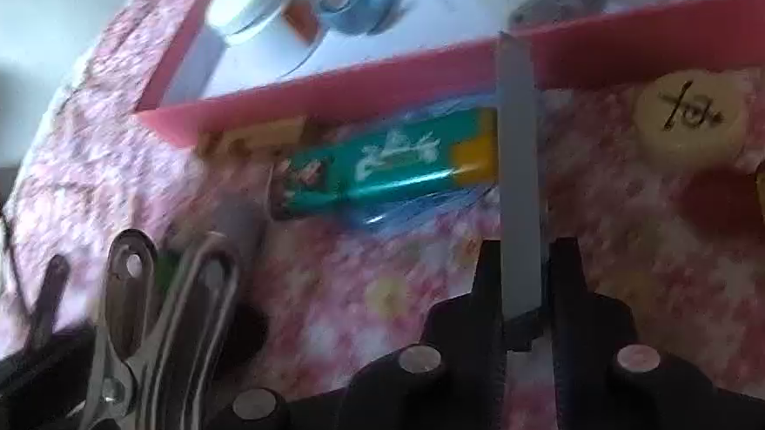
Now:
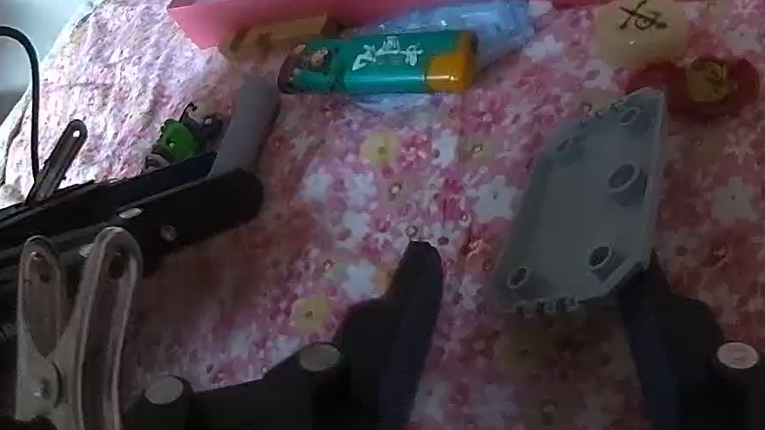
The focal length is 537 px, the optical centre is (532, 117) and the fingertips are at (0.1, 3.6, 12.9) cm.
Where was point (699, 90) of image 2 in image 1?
out of view
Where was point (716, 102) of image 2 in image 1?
out of view
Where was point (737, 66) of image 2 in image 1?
out of view
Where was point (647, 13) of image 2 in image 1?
[695, 101]
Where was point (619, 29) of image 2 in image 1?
[664, 128]
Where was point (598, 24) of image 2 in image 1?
[633, 114]
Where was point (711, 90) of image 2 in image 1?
out of view
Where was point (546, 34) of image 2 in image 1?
[570, 130]
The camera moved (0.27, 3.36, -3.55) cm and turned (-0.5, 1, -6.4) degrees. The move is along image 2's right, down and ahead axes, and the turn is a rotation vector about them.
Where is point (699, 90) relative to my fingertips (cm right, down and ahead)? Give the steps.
Match in image 1: out of view, so can't triangulate
Depth: about 14.9 cm
Right of the camera: about 4.8 cm
Down from the camera: about -0.8 cm
Offset = (right, down, depth) - fingertips = (4.8, -0.8, 14.9) - (0.1, 3.6, 12.9) = (4.7, -4.4, 2.0) cm
Between the fingers? no
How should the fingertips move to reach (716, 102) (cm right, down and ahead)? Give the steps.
Match in image 1: out of view, so can't triangulate
Depth: about 14.7 cm
Right of the camera: about 5.2 cm
Down from the camera: about -0.4 cm
Offset = (right, down, depth) - fingertips = (5.2, -0.4, 14.7) - (0.1, 3.6, 12.9) = (5.1, -4.0, 1.8) cm
Between the fingers? no
